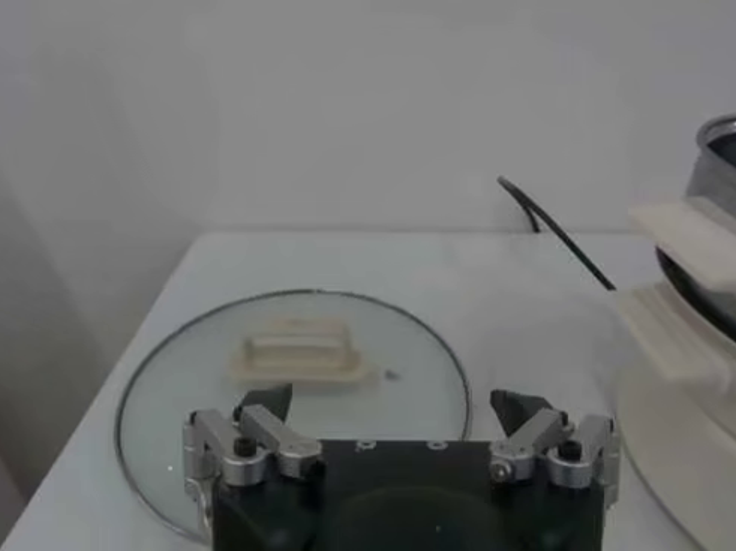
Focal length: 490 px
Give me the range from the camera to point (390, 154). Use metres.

0.599 m

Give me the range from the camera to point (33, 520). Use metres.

0.313 m

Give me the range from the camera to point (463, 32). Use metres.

0.527 m

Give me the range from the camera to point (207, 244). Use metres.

0.605 m

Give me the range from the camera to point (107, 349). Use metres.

0.731 m

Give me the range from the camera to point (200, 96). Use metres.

0.556 m

